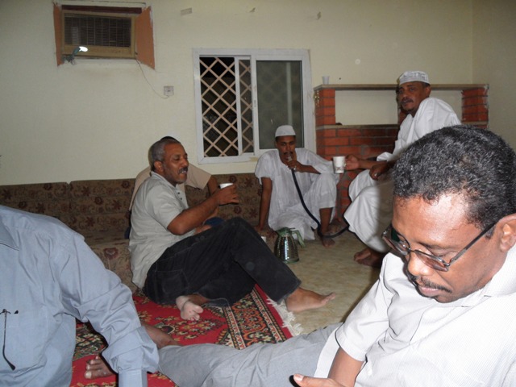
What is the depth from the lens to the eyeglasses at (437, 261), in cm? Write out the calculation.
Edge pixels: (383, 232), (491, 231)
True size across the view ≈ 16.2 cm
Apparent size = √((491 − 383)² + (232 − 231)²) = 108 px
Focal length ≈ 400 px
Depth = focal length × true size ÷ apparent size = 400 × 16.2 ÷ 108 = 60.0 cm
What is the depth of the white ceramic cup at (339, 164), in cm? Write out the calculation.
Edge pixels: (339, 155), (339, 174)
True size across the view ≈ 10.7 cm
Apparent size = 174 − 155 = 19 px
Depth = focal length × true size ÷ apparent size = 400 × 10.7 ÷ 19 = 225.3 cm
